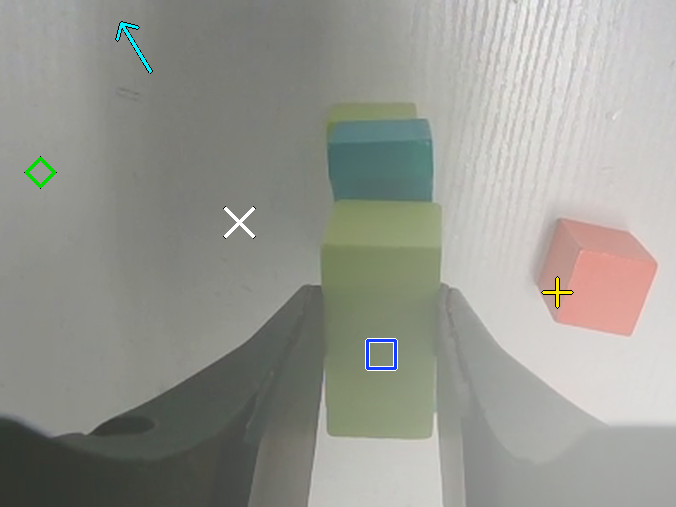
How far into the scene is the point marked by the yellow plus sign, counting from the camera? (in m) 0.20
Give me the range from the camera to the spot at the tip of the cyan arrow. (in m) 0.19
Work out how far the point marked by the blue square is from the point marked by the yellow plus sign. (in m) 0.08
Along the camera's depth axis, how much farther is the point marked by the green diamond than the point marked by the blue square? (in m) 0.07
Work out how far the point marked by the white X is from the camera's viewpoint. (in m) 0.22
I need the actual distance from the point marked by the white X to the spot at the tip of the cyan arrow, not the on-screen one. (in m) 0.07
